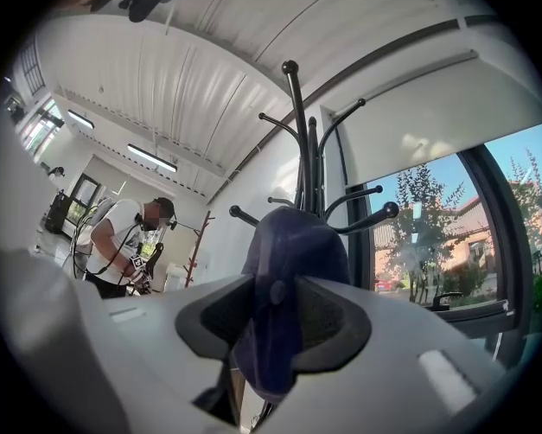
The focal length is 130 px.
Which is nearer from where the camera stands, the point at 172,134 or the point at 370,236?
the point at 370,236

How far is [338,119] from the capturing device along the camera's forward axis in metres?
0.264

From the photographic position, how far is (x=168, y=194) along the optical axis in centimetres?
321.3

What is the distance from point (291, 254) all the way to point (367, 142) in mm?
880

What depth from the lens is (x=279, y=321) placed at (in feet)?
0.311

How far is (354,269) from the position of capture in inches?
19.75

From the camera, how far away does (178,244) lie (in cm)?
286.7

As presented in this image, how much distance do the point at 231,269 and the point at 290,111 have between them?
61.06 inches

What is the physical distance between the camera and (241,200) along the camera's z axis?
1.408 metres

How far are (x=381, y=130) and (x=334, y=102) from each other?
554 millimetres

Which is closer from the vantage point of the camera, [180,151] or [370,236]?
[370,236]

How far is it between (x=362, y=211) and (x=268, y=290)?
70.1 cm

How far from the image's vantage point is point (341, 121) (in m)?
0.263

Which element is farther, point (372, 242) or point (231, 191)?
point (231, 191)

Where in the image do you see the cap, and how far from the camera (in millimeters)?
(291,253), 108 millimeters

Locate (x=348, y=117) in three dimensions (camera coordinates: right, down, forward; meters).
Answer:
(0.622, -0.794, 0.789)

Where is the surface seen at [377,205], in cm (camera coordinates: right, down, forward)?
(54.6, -5.7, 56.0)

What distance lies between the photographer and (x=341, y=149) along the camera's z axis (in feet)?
2.491
